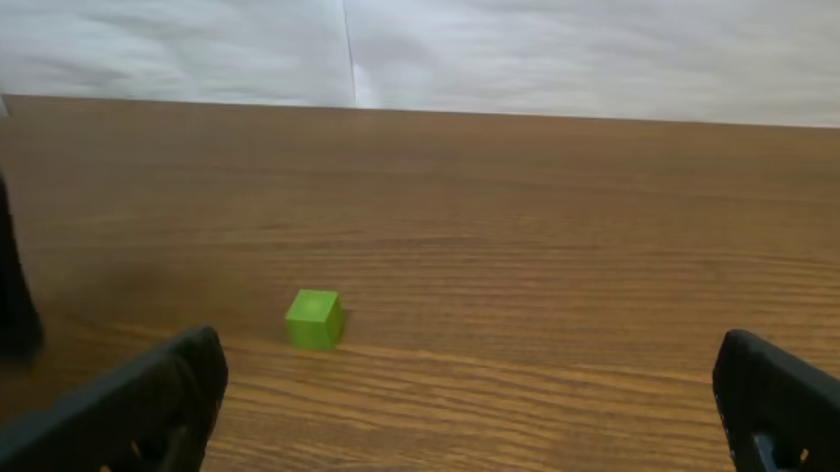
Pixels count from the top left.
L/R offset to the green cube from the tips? 0.10 metres to the left
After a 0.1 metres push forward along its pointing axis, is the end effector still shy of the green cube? yes
